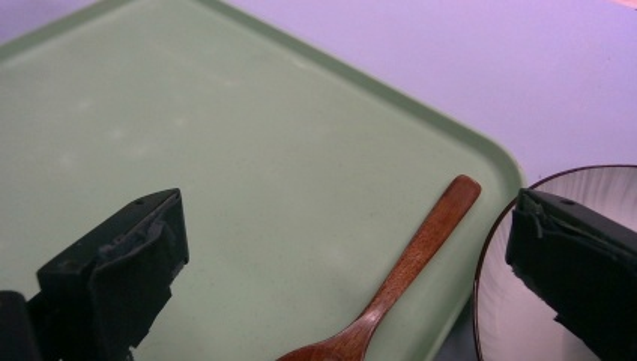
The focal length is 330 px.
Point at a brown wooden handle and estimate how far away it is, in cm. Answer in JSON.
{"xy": [454, 203], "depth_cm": 18.0}
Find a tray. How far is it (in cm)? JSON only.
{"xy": [164, 95], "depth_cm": 24.1}
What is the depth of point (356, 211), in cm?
18.4
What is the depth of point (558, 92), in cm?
23.7
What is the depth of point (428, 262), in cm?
16.7
